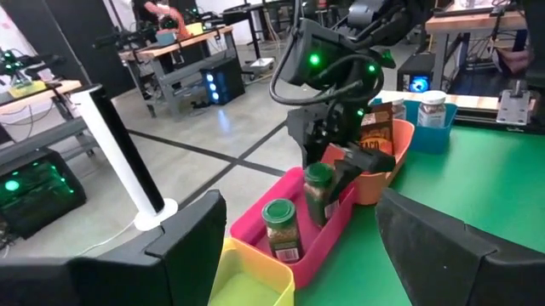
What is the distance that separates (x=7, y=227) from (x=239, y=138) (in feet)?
6.253

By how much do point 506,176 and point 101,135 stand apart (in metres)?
1.797

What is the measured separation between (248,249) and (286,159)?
1906 millimetres

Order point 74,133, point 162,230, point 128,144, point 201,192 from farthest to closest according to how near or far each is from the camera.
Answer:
point 74,133 → point 201,192 → point 128,144 → point 162,230

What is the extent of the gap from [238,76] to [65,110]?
1.982m

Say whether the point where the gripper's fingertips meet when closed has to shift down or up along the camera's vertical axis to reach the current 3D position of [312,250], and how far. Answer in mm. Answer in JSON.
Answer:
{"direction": "down", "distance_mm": 107}

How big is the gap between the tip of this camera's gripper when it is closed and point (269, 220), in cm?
25.4

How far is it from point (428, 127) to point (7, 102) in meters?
2.795

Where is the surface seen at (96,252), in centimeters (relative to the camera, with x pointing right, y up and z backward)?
(-115.4, -62.5, -176.5)

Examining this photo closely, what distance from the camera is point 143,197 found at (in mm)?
1824

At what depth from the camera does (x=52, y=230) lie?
204.4cm

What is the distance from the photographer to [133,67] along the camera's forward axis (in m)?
3.427

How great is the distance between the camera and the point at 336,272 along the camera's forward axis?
1.290 feet

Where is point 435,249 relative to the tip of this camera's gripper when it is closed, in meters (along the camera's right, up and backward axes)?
(0.032, -0.006, 0.038)

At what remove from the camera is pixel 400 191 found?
509 millimetres

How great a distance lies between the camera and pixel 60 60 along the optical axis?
2494mm

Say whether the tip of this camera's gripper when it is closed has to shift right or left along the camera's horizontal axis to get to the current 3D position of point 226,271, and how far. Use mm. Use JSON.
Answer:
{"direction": "left", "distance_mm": 81}

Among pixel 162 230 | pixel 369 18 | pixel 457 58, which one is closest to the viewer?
pixel 162 230

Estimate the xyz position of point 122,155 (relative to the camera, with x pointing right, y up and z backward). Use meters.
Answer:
(-0.921, 0.002, -1.652)

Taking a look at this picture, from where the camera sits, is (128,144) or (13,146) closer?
(128,144)

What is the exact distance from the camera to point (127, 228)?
6.244ft

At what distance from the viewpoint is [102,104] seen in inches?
60.08

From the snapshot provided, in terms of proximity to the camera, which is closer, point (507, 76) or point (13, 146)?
point (13, 146)

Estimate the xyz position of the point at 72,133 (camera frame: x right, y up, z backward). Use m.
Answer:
(-1.742, 0.194, -2.351)

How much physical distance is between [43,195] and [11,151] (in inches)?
15.98

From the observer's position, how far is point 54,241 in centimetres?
193.1

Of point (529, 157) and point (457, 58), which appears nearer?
point (529, 157)
